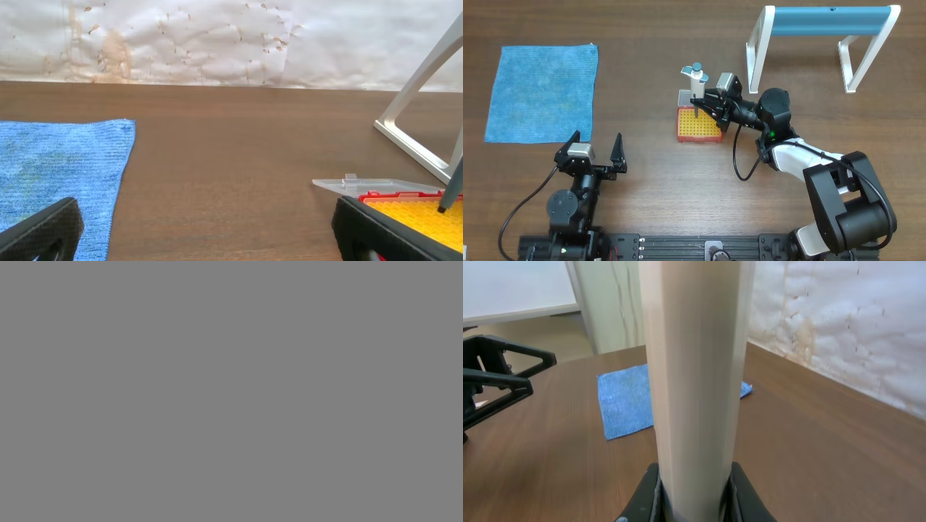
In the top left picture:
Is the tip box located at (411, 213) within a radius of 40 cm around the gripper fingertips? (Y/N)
Y
